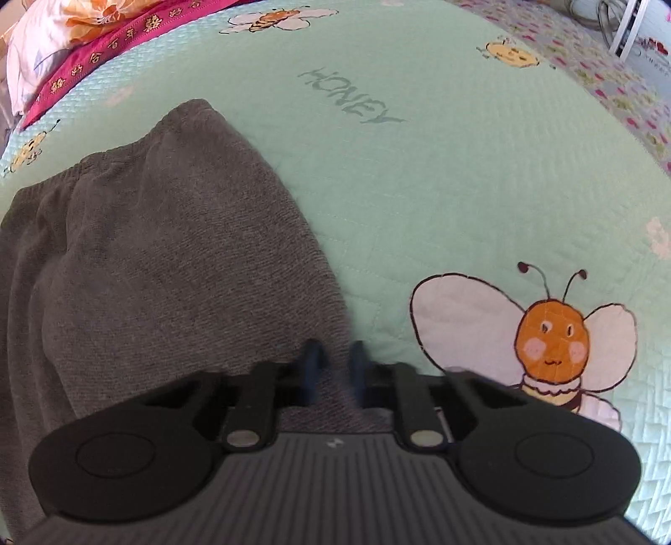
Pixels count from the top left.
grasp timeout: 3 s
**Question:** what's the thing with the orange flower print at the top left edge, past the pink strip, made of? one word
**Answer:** fabric

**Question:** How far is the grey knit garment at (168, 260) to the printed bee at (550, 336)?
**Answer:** 23.1 centimeters

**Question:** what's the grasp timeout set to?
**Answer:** The grasp timeout is set to 3 s.

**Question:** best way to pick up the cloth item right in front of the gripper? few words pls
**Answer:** pinch a fold, lift gently

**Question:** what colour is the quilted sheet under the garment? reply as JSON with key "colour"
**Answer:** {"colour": "light green"}

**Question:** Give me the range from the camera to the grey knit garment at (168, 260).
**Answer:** 15.3 centimeters

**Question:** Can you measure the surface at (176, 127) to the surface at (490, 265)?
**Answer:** 26.9 centimeters

